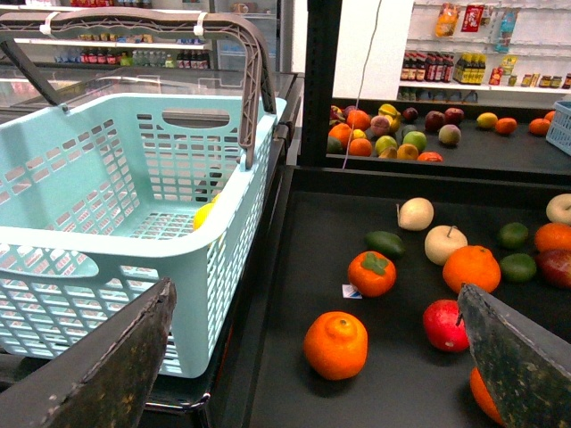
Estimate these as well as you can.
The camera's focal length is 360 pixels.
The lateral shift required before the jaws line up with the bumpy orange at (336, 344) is 0.062 meters right.
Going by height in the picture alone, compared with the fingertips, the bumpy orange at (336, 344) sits lower.
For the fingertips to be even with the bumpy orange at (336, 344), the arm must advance 0.253 meters.
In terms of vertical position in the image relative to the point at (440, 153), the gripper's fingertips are further down.
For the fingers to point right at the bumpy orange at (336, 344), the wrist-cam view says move down.
